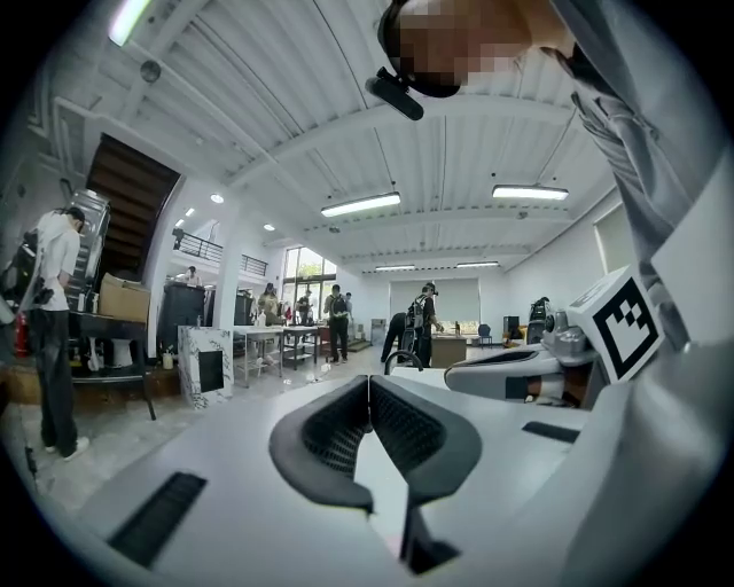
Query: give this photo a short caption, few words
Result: People working in a bright white hall
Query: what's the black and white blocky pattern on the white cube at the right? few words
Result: a square fiducial marker
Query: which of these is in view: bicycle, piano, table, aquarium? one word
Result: Table
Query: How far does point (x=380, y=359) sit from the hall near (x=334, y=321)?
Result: approx. 4.7 ft
